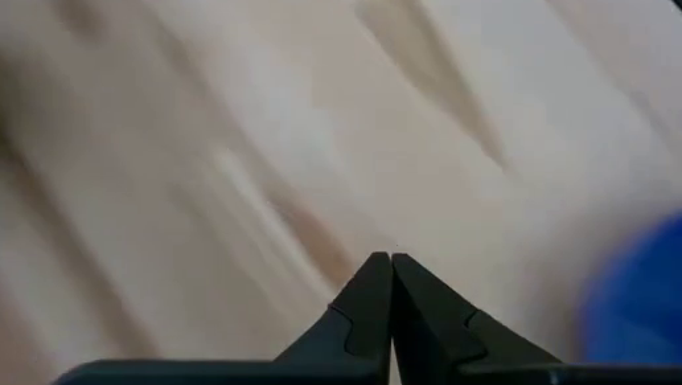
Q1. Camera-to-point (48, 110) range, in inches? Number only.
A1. 9.3

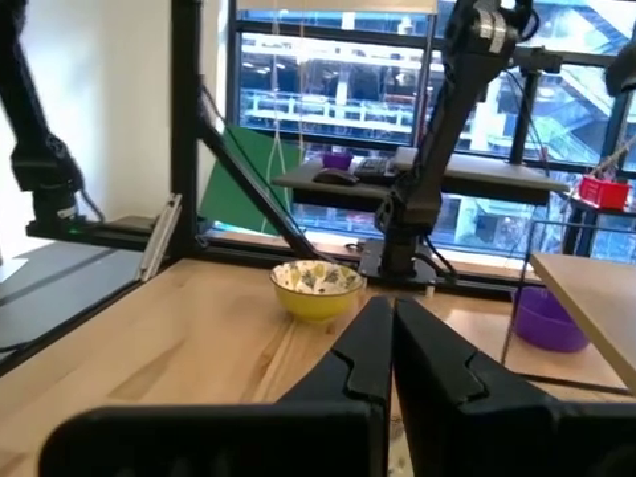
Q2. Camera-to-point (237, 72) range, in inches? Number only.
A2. 132.6

